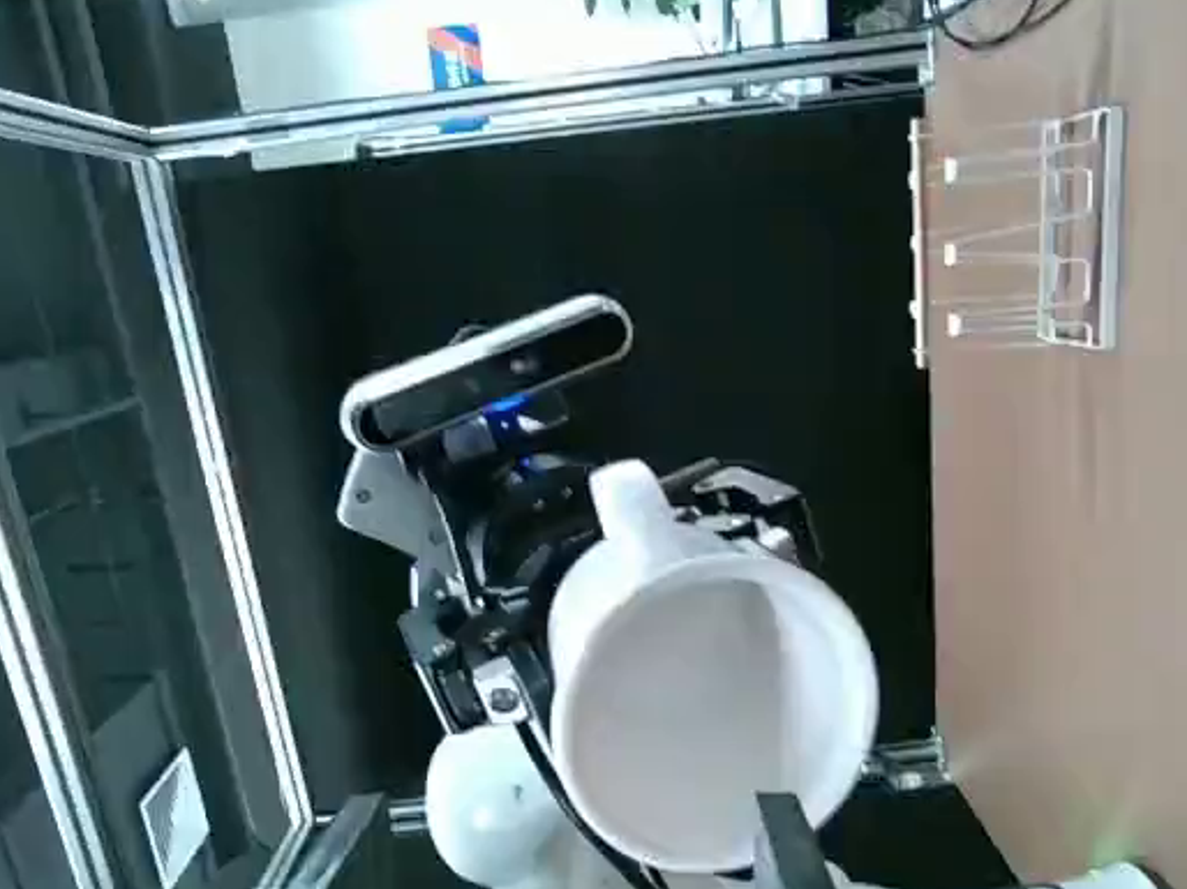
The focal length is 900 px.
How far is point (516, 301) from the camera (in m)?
1.364
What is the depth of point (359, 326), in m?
1.368
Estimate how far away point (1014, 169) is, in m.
1.041
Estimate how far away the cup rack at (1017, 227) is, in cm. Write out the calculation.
Real span: about 25.2 cm
Opposite edges: (1024, 123), (1024, 345)
Span in the image = 345 - 123 = 222 px
Depth = focal length * real span / span in the image = 900 * 25.2 / 222 = 102.2 cm
